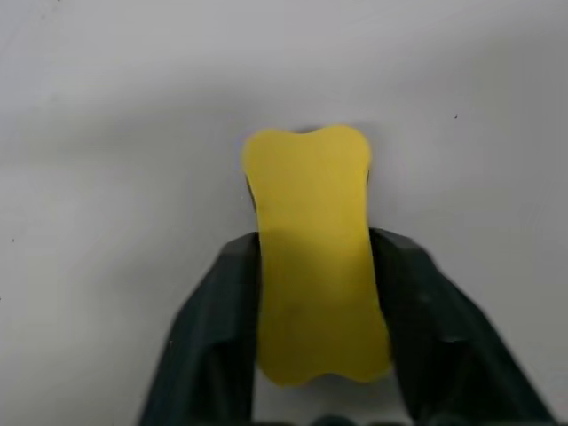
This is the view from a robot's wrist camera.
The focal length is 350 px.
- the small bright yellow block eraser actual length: 6 cm
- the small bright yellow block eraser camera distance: 9 cm
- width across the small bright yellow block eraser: 3 cm
